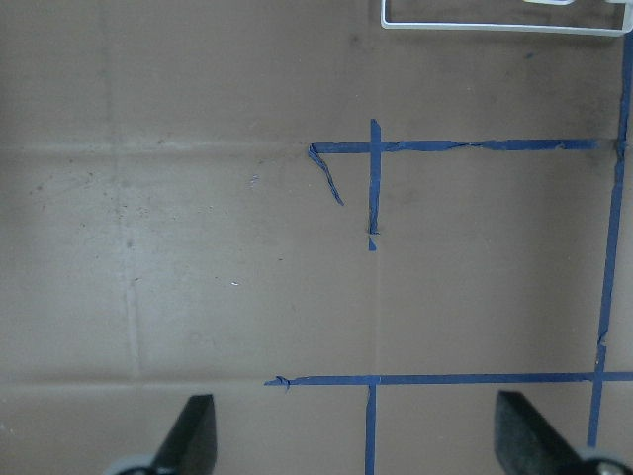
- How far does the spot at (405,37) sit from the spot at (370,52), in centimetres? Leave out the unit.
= 3.5
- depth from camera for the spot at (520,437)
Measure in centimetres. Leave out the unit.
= 12.7
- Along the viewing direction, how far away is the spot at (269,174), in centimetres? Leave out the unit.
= 44.7
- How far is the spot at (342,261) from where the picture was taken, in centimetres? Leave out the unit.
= 46.2
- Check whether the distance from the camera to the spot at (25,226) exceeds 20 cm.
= Yes
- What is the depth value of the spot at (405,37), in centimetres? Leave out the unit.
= 42.7
